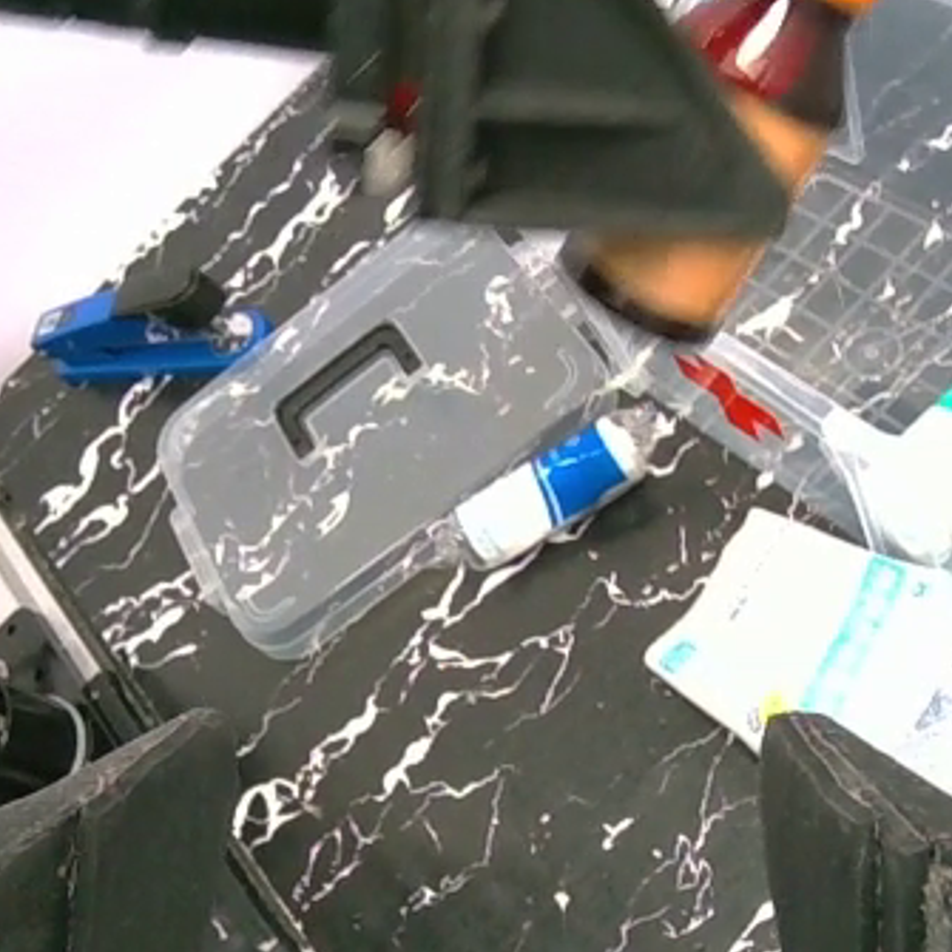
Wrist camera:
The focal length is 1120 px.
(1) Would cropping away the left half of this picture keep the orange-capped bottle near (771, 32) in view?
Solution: Yes.
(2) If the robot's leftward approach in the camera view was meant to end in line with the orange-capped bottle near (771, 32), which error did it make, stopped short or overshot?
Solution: Overshot.
